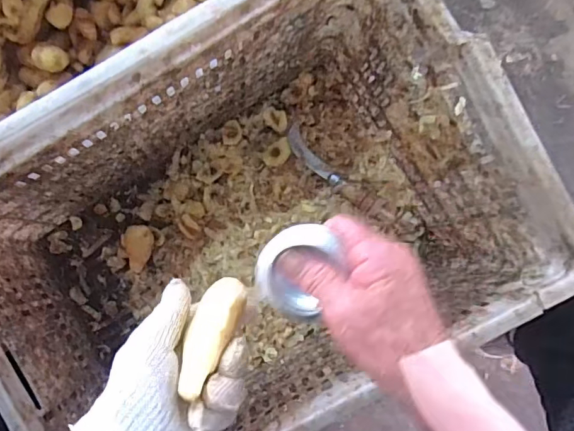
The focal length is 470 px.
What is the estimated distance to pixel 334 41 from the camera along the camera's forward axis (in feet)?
2.017

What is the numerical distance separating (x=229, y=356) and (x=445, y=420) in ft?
0.439

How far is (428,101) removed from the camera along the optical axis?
52.4 centimetres

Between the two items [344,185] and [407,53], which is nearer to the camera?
[407,53]

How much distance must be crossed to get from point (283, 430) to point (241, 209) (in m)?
0.319

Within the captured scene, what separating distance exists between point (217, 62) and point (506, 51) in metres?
0.464

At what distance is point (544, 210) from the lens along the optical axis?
455 millimetres

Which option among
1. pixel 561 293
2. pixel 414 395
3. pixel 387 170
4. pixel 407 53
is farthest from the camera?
pixel 387 170

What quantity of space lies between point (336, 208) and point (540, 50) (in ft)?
1.186

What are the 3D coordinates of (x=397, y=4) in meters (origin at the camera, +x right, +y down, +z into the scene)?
(0.091, -0.185, 0.470)

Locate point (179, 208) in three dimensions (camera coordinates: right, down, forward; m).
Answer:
(-0.155, -0.008, 0.649)

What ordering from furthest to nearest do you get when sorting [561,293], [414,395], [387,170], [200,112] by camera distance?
[387,170] → [200,112] → [561,293] → [414,395]

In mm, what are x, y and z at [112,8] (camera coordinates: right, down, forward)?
(-226, -263, 595)

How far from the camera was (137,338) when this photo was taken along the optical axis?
30.2 centimetres

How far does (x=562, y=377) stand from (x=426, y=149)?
25.6 centimetres

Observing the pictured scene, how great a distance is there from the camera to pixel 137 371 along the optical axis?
28.4 centimetres

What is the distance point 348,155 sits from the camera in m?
0.663

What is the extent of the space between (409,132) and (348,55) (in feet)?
0.408

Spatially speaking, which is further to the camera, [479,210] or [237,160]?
[237,160]

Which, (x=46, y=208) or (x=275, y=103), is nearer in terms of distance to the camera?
(x=46, y=208)

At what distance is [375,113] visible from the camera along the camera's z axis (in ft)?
2.076

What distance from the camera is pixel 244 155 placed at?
2.208 feet

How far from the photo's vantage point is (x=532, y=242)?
19.20 inches
